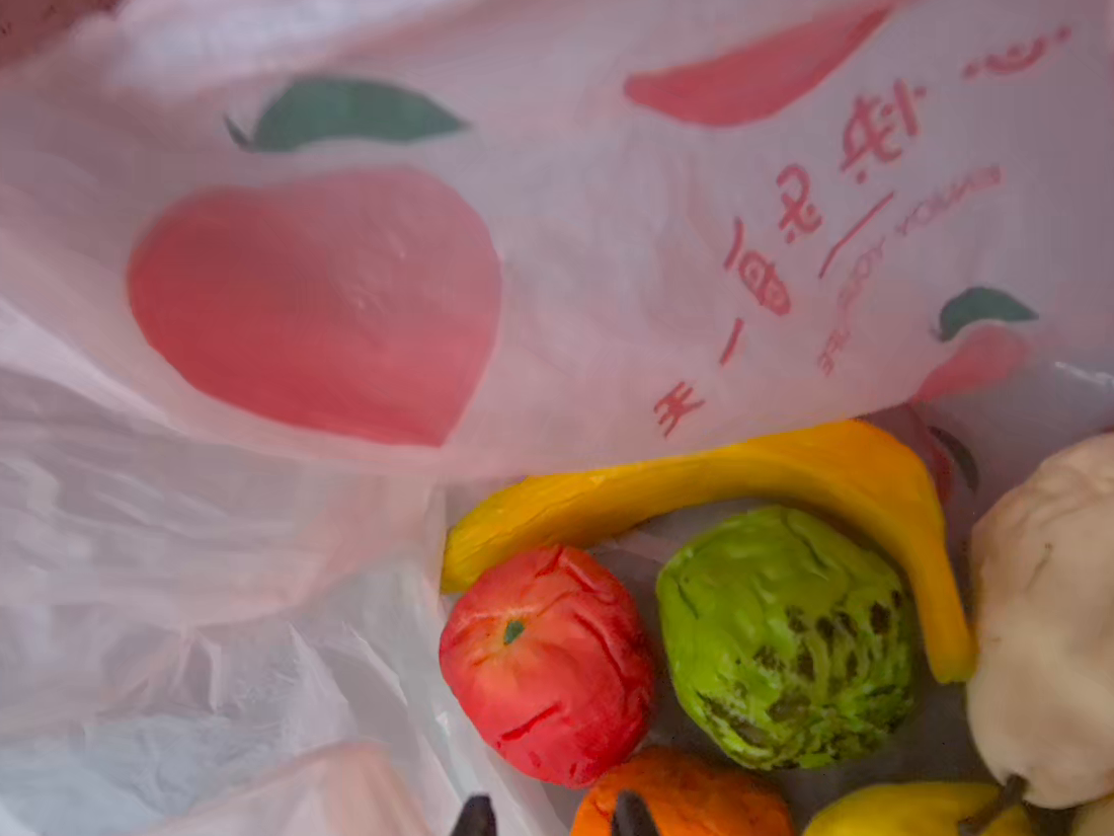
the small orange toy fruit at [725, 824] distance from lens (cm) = 19.7
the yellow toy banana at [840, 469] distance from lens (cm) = 20.5
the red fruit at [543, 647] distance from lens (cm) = 20.5
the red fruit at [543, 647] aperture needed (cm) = 6.0
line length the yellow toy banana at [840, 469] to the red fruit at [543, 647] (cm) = 10.2
